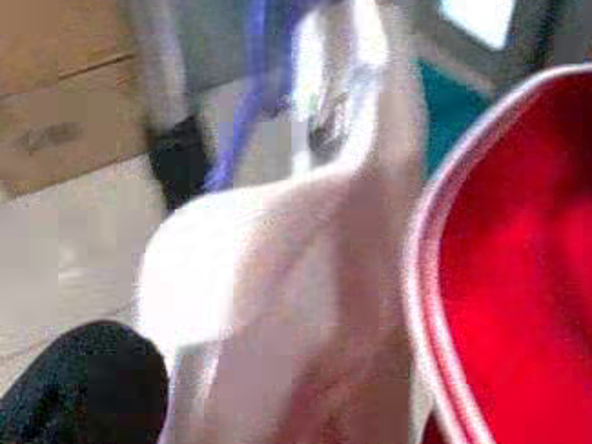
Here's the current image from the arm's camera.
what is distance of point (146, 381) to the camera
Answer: The depth of point (146, 381) is 9.4 cm.
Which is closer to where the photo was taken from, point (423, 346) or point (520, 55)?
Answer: Looking at point (423, 346) and point (520, 55), the camera sits closer to point (423, 346).
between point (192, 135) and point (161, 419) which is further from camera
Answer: Out of point (192, 135) and point (161, 419), the one further from the camera is point (192, 135).
